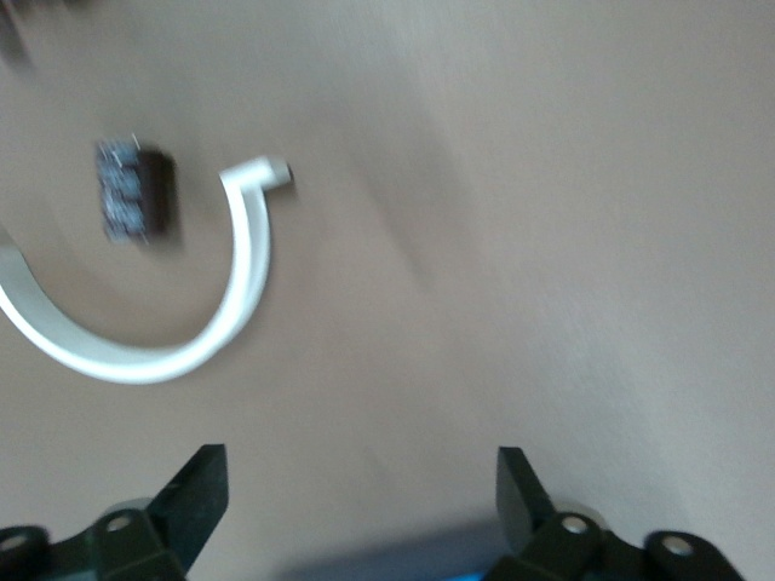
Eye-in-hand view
Determine the left-right offset of the small dark block at column 132, row 191 from the fingertips. No need to be exact. -> 0.12m left
Determine the left-right offset of the white curved strip at column 194, row 352 from the fingertips. No need to be exact. -> 0.10m left
How far does the hand need to go straight ahead to be even with the white curved strip at column 194, row 352? No need to be exact. -> 0.09m
Distance from the jaw tips to the small dark block at column 132, row 191 along the approach axis? No need to be exact. -> 0.07m
